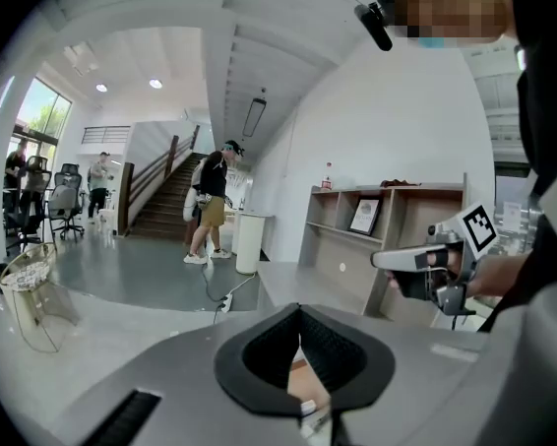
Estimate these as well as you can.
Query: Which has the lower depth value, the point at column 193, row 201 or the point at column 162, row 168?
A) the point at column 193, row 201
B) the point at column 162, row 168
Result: A) the point at column 193, row 201
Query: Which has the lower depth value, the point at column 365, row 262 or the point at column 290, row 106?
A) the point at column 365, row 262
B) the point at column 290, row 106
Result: A) the point at column 365, row 262
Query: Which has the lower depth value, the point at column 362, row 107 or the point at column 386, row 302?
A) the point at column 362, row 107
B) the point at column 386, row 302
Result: B) the point at column 386, row 302
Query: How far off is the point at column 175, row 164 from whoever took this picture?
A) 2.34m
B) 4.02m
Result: B) 4.02m
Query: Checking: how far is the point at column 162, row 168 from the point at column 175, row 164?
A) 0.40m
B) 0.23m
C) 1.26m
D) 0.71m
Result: D) 0.71m
